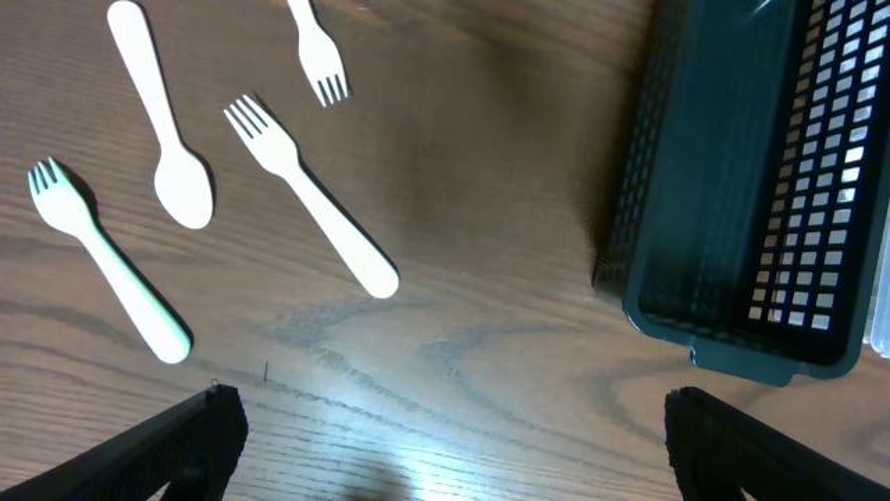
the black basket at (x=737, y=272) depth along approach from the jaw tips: 8in
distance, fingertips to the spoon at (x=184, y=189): 11in
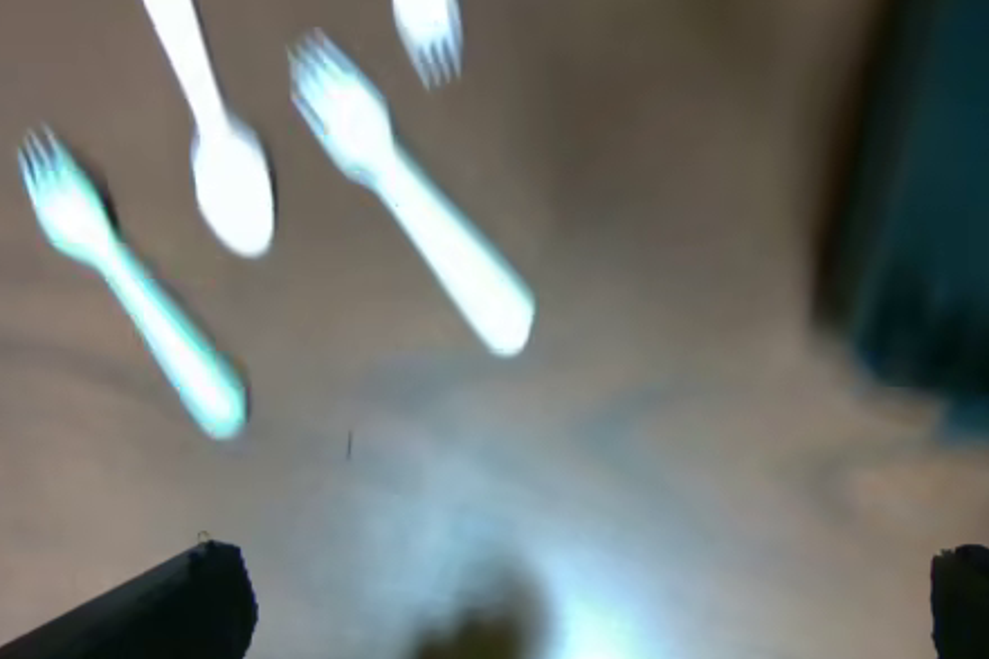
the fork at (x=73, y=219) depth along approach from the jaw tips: 10in
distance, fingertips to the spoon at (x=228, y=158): 12in
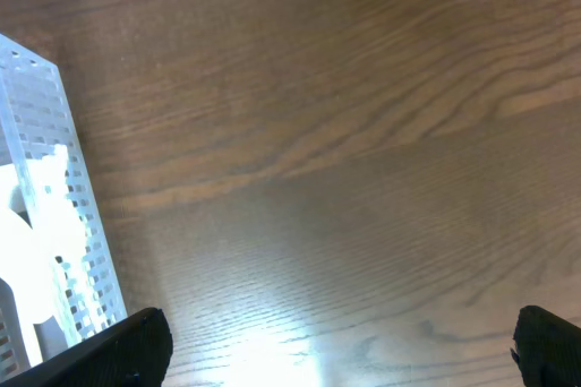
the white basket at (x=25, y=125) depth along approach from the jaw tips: 8in
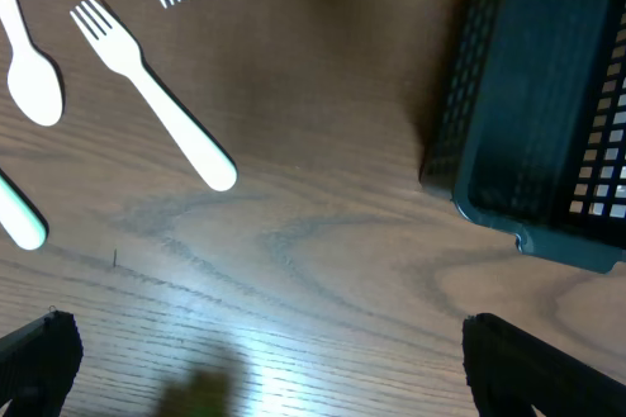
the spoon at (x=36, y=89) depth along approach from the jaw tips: 9in
